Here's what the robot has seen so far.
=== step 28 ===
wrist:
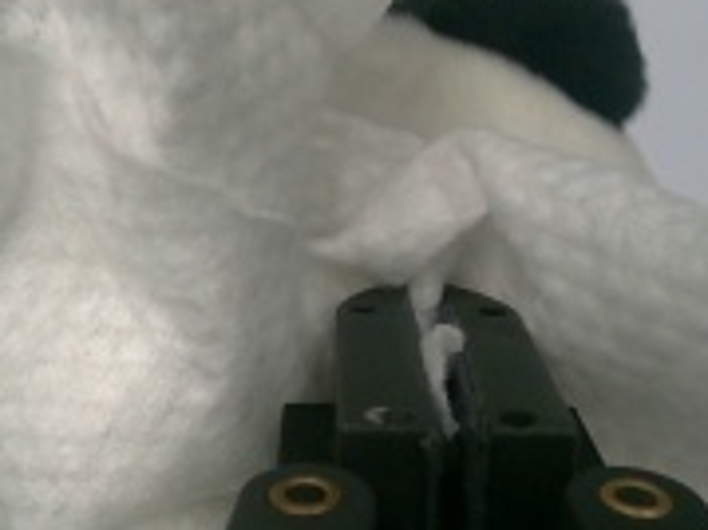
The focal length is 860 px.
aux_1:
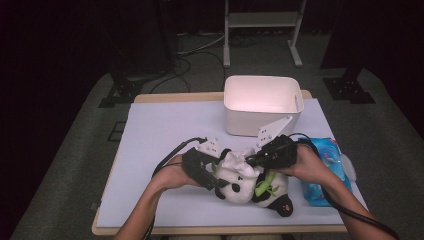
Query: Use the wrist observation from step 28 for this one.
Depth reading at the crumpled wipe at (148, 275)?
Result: It's roughly 10.1 cm from the lens.
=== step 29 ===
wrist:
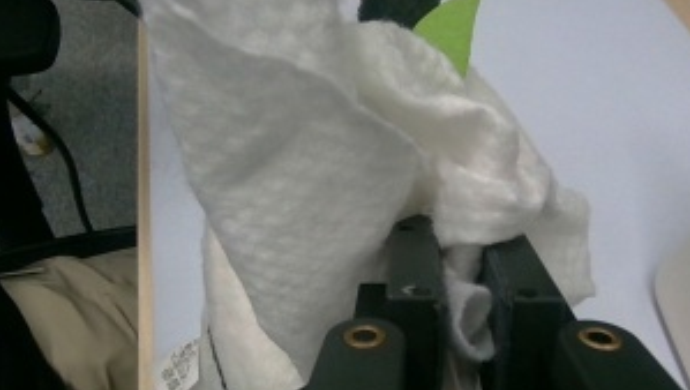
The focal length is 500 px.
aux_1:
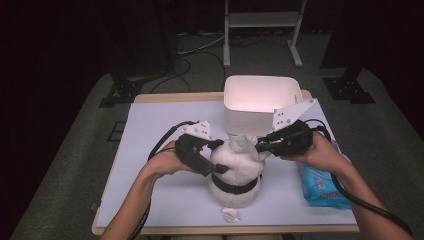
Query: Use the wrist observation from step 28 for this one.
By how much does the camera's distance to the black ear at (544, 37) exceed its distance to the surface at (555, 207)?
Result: Estimated 21.5 cm.
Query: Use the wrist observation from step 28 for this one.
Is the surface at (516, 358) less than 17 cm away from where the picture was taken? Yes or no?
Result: yes
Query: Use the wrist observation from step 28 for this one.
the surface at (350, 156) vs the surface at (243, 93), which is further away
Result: The surface at (350, 156), it's more distant.
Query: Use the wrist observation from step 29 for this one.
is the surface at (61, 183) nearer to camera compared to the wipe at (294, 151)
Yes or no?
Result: no
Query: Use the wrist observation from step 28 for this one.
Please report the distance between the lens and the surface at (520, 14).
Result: Estimated at 32.8 cm.
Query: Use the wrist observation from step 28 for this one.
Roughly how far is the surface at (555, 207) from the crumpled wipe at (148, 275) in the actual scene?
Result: Somewhere around 5.1 cm.
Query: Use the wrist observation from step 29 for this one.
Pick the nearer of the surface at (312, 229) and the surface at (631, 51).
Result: The surface at (312, 229) is the nearer one.
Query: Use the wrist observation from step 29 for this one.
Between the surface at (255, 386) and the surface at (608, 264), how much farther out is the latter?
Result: The gap is 20.7 cm.
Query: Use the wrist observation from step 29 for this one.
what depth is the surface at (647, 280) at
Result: 32.1 cm or so.
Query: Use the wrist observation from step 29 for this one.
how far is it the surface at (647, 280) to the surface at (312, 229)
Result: Approximately 31.7 cm.
